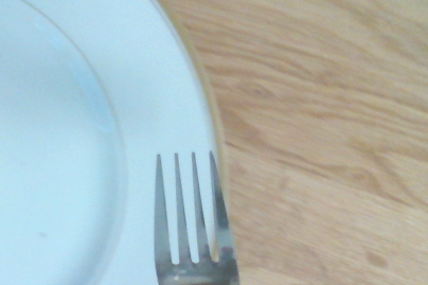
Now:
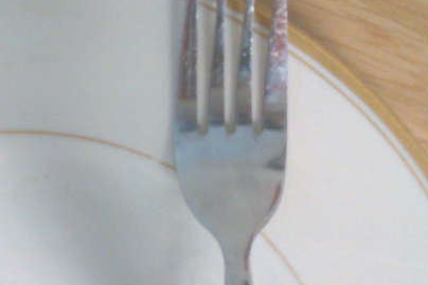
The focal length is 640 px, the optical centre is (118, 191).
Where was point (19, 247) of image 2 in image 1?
out of view
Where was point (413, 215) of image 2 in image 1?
[141, 6]
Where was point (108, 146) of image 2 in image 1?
out of view
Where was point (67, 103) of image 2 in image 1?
out of view
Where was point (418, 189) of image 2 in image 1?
out of view
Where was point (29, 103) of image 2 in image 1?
out of view
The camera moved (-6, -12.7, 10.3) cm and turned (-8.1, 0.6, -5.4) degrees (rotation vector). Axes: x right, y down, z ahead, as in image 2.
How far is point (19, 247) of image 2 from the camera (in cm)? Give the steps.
Same point in image 1: out of view, so can't triangulate
Depth by eye ≈ 16.3 cm
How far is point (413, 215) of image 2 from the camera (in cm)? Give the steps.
Same point in image 1: (141, 6)
Lens distortion: small
With the camera's turn undone = (141, 6) rotated by (8.1, -0.6, 5.4) degrees = (158, -94)
Shift in y = -94 − 215 = -309 px
Pixels from centre = -94 − 191 = -285 px
Depth = (focal length × move down − pixels from centre × move ahead) / shift = (640 × (-12.7) − (-285) × 10.3) / (-309) = (-8128 − (-2935.5)) / (-309) = -5192.5 / (-309) = 16.8 cm
